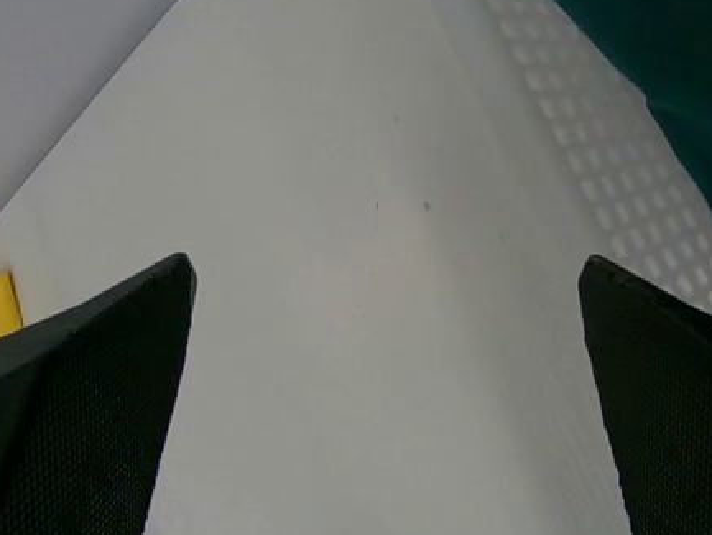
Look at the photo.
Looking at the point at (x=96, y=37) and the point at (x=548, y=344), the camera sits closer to the point at (x=548, y=344).
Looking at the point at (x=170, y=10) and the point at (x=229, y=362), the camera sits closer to the point at (x=170, y=10).
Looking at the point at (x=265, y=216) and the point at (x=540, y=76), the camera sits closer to the point at (x=540, y=76).
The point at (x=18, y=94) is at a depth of 0.450 meters.
